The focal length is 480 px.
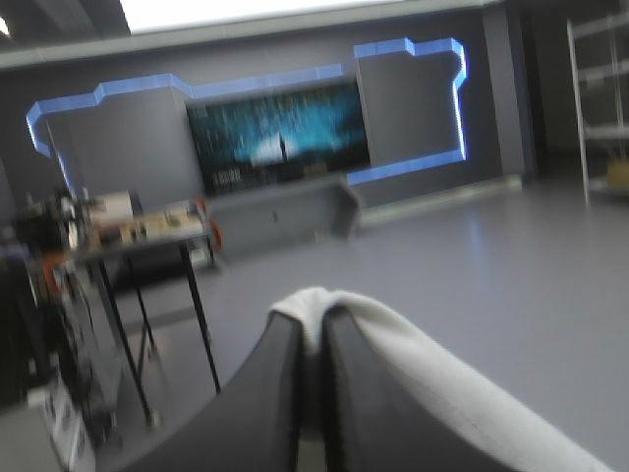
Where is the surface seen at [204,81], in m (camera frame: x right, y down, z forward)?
(-0.952, -1.180, 4.395)

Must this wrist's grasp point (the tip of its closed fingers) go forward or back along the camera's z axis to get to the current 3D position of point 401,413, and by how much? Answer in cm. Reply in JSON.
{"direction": "back", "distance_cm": 4.8}

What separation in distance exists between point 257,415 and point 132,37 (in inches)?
187.08

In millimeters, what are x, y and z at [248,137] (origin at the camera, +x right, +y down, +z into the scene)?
(-542, -650, 4222)

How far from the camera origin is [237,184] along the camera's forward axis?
4.282m

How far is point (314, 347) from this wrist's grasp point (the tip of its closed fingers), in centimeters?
1.5

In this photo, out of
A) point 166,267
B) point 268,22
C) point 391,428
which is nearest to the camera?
point 391,428

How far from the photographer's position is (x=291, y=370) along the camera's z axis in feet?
0.288

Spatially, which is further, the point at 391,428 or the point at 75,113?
the point at 75,113

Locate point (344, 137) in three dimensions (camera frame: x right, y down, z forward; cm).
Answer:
(30.9, -68.3, 443.1)

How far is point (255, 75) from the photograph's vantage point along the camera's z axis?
4428mm

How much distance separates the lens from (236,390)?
0.260 ft

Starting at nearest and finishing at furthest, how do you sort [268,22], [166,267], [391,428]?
1. [391,428]
2. [166,267]
3. [268,22]

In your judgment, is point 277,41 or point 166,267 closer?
point 166,267

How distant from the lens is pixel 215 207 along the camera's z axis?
428.6cm

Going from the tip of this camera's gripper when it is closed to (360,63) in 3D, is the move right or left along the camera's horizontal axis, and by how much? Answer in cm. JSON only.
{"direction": "right", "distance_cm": 45.6}

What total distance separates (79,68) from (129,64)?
1.455ft

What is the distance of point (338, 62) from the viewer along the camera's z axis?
4537mm

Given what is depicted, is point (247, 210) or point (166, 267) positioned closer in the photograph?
point (166, 267)

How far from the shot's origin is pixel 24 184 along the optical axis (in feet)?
14.711

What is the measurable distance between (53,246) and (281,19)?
278.3cm

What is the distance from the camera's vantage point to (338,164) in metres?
4.432

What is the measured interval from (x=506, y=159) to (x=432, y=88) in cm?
116.0

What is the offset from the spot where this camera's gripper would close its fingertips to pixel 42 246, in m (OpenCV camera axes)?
(-1.306, 0.136, 2.270)

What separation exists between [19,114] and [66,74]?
566 mm

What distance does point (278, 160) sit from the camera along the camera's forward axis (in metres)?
4.303

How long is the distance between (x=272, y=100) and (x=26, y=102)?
87.55 inches
